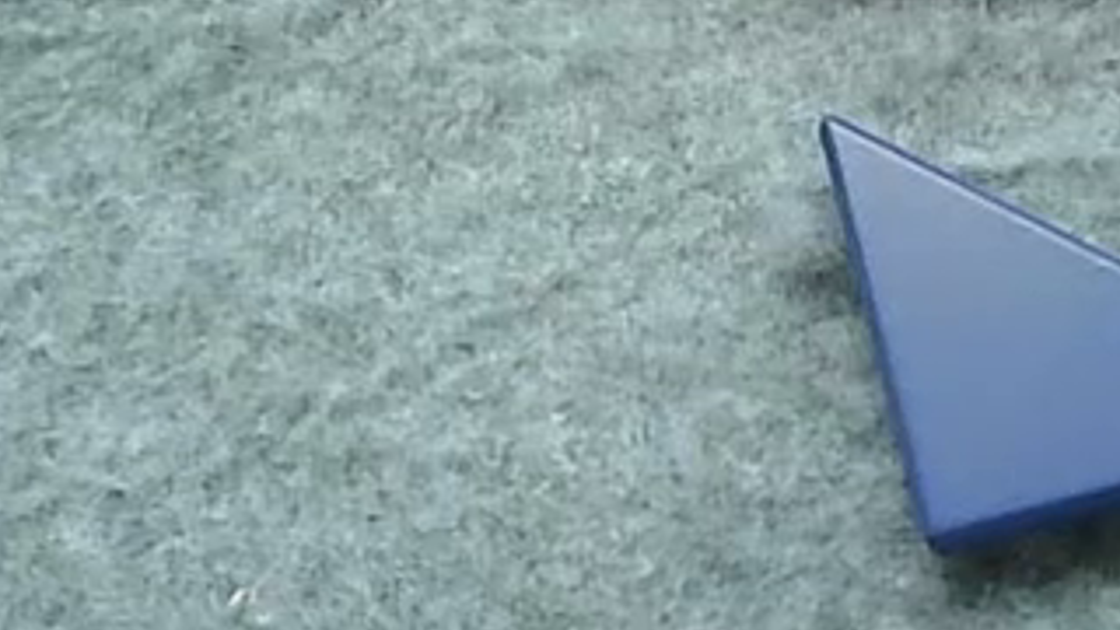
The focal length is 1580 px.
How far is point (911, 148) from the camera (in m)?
0.173
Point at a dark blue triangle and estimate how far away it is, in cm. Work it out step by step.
Pixel: (1058, 386)
Endpoints: (977, 543), (1118, 261)
Apparent span = √((1118 - 977)² + (543 - 261)²) = 315 px
True span ≈ 3.1 cm
Depth = focal length · true span / apparent span = 1580 · 3.1 / 315 = 15.5 cm
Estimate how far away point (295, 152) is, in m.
0.190
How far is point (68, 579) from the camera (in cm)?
18.2
